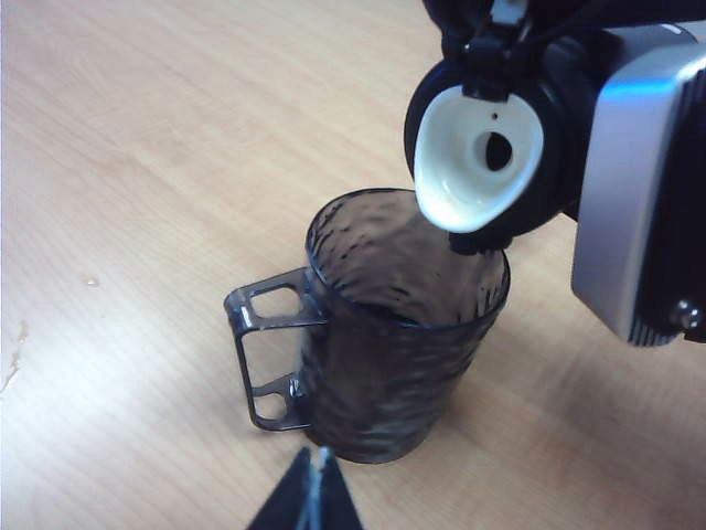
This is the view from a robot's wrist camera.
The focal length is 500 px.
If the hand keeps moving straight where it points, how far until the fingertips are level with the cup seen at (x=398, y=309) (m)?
0.144 m
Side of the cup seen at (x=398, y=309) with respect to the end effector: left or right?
right
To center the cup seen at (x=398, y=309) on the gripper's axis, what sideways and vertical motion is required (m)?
0.026 m right, 0.061 m down
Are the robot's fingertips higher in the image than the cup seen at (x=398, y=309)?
no
